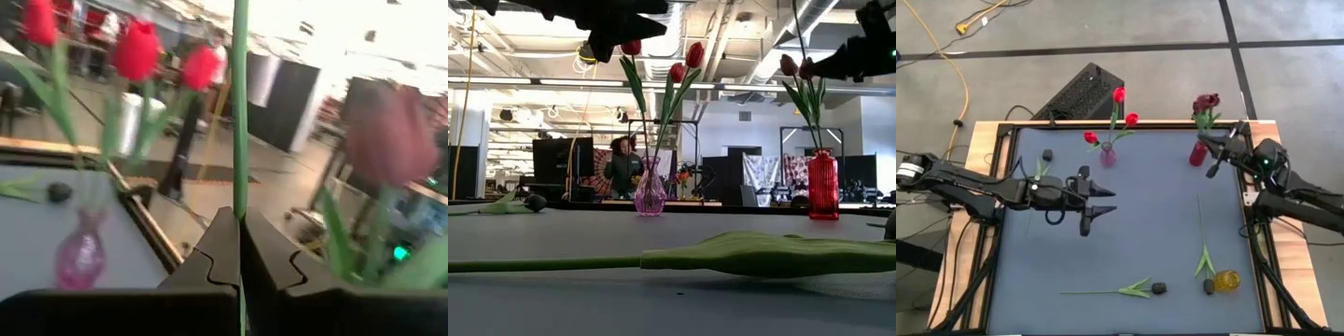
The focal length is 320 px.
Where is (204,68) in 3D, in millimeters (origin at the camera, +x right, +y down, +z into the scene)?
(-20, -103, 329)

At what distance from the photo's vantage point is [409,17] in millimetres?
3512

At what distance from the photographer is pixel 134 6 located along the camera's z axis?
4.38 meters

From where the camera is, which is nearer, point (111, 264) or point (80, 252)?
point (80, 252)

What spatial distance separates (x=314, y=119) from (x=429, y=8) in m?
1.79

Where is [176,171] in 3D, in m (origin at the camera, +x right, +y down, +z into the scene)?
(-0.418, 0.026, 2.804)

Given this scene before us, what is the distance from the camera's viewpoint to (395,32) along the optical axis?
3.63 m

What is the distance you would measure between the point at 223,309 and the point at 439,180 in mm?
2964

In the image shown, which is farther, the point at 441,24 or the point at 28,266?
the point at 441,24

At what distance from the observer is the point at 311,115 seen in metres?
4.62

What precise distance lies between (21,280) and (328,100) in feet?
14.79

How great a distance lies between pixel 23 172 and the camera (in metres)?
0.63

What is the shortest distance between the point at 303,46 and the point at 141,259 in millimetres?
4450

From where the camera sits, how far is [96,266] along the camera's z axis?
39.2cm

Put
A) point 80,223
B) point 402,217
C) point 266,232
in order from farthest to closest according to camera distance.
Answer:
point 402,217 > point 80,223 > point 266,232

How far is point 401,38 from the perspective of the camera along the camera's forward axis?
3.58 m

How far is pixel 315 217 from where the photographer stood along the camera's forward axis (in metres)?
3.21

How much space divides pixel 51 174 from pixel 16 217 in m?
0.18

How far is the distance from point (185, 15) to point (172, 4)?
211mm

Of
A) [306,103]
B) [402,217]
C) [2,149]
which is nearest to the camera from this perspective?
[2,149]

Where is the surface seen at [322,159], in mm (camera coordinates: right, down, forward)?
(1413, -129, 4672)

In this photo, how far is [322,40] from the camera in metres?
4.25

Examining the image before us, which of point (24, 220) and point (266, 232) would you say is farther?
point (24, 220)
